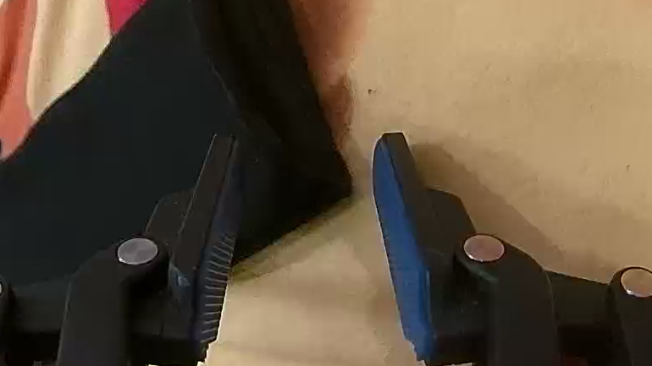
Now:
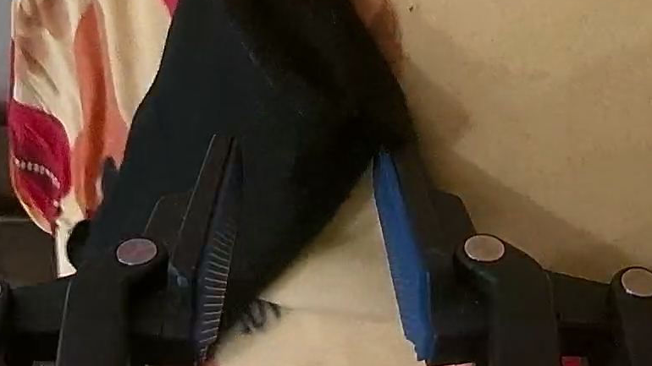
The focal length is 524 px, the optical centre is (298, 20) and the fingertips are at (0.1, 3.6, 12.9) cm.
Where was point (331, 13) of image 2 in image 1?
[298, 74]
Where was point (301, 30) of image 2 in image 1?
[262, 82]
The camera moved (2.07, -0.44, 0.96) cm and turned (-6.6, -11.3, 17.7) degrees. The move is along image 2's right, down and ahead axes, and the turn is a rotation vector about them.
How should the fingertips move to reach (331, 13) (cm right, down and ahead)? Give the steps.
In image 1: (298, 74)
Lens distortion: small
Corrected for the turn = (298, 74) rotated by (6.6, 11.3, -17.7) degrees = (408, -4)
Disparity in x = 408 - 331 = 77 px
Pixels from centre = 408 - 298 = 110 px
Depth = (focal length × move right - pixels from centre × move ahead) / disparity = (524 × 2.07 - 110 × 0.96) / 77 = (1084.68 - 105.6) / 77 = 979.08 / 77 = 12.7 cm
Right of the camera = (x - centre x) × depth / focal length = (331 - 298) × 12.7 / 524 = 0.8 cm
Down from the camera = (y - centre y) × depth / focal length = (13 - 20) × 12.7 / 524 = -0.2 cm
From the fingertips = (right, down, depth) - fingertips = (0.8, -0.2, 12.7) - (0.1, 3.6, 12.9) = (0.7, -3.8, -0.2) cm
Between the fingers? no
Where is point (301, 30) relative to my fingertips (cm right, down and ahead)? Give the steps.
In image 1: (262, 82)
Lens distortion: small
Corrected for the turn = (262, 82) rotated by (6.6, 11.3, -17.7) degrees = (376, 14)
Disparity in x = 376 - 301 = 75 px
Pixels from centre = 376 - 298 = 78 px
Depth = (focal length × move right - pixels from centre × move ahead) / disparity = (524 × 2.07 - 78 × 0.96) / 75 = (1084.68 - 74.88) / 75 = 1009.8 / 75 = 13.5 cm
Right of the camera = (x - centre x) × depth / focal length = (301 - 298) × 13.5 / 524 = 0.1 cm
Down from the camera = (y - centre y) × depth / focal length = (30 - 20) × 13.5 / 524 = 0.3 cm
From the fingertips = (right, down, depth) - fingertips = (0.1, 0.3, 13.5) - (0.1, 3.6, 12.9) = (0.0, -3.3, 0.6) cm
Between the fingers? no
